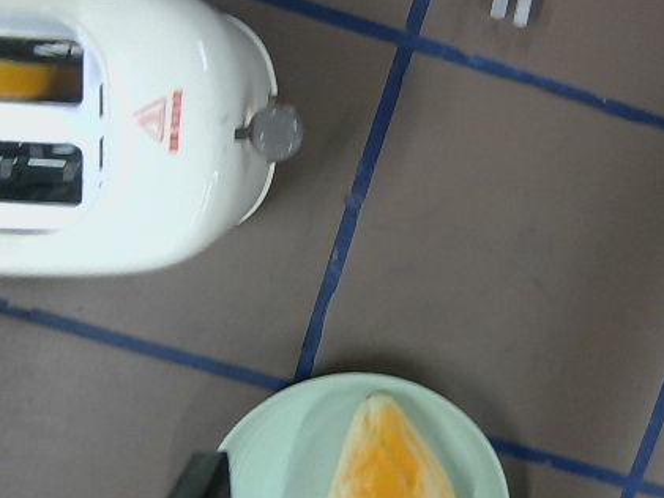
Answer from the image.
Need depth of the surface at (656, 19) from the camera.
about 44cm
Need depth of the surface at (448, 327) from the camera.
about 48cm
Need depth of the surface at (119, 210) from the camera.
about 31cm
